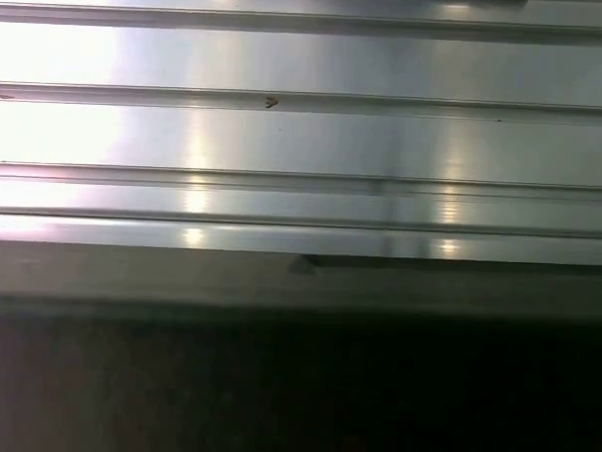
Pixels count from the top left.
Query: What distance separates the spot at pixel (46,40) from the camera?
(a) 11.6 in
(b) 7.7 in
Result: b
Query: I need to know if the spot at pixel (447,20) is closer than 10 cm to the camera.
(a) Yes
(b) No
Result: b
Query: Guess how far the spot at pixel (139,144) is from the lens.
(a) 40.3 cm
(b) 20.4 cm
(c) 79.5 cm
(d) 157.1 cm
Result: b
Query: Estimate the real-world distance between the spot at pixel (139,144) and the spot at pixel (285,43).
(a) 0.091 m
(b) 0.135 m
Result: a
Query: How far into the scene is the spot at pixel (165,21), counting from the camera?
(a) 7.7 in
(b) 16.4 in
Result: a
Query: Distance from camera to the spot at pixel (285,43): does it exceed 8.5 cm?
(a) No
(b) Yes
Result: b
